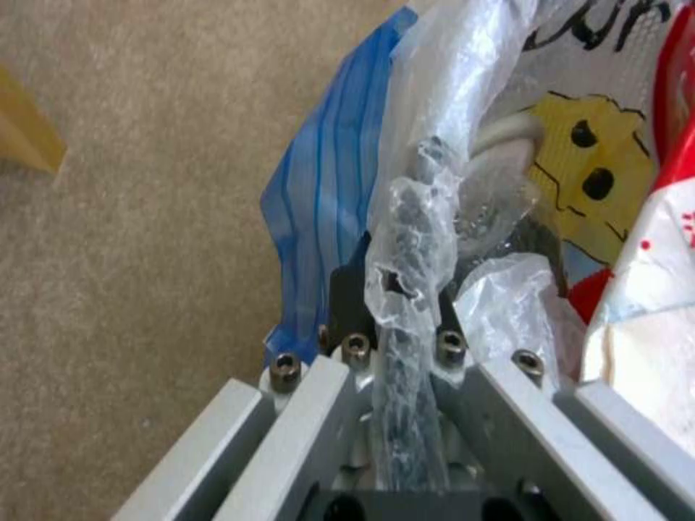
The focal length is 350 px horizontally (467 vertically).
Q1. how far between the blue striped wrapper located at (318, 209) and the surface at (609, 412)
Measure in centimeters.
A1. 11.6cm

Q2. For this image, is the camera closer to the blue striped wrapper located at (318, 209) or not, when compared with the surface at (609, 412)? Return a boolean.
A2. False

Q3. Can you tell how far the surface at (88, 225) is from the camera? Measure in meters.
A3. 0.351m

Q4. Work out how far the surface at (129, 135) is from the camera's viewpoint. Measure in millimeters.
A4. 383mm

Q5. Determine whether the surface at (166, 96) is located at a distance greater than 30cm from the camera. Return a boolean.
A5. True

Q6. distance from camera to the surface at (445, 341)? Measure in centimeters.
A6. 9.9cm

